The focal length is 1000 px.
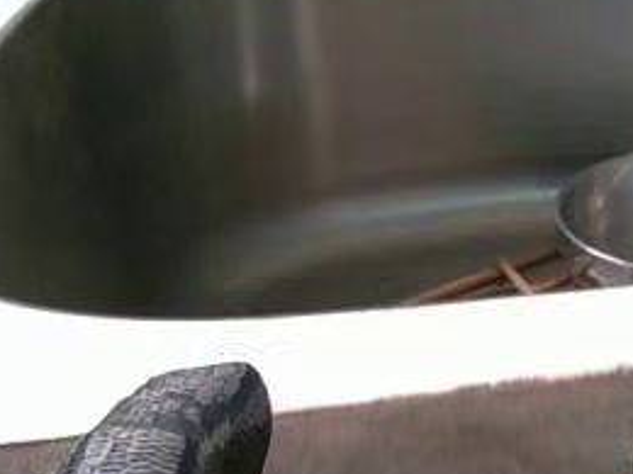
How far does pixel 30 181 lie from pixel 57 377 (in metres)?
0.215

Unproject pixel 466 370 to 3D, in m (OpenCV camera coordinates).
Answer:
(0.022, 0.020, 0.144)

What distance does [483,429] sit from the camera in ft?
0.431

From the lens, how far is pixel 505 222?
1.979 ft

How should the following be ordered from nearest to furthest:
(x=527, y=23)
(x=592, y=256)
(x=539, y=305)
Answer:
1. (x=539, y=305)
2. (x=592, y=256)
3. (x=527, y=23)

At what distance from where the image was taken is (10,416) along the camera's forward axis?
0.483 ft

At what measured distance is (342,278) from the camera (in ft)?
1.915

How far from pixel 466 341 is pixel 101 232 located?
306 mm

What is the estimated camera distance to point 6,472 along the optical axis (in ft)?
0.443

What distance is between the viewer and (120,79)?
490mm

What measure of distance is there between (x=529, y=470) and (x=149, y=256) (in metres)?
0.391

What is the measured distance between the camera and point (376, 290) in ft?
1.874

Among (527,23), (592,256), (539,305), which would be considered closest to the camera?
(539,305)

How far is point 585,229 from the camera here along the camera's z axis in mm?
525

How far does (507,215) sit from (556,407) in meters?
0.482

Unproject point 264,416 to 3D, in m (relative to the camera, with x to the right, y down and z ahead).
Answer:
(-0.006, 0.019, 0.105)

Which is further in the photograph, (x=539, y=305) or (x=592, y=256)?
(x=592, y=256)

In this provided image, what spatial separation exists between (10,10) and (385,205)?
0.278 meters

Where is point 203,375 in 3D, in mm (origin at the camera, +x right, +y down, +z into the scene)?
(-11, 14, 101)

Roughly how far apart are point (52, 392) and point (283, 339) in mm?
36

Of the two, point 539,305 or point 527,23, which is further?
point 527,23

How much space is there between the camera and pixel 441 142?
62.1 cm

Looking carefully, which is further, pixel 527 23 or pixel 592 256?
pixel 527 23
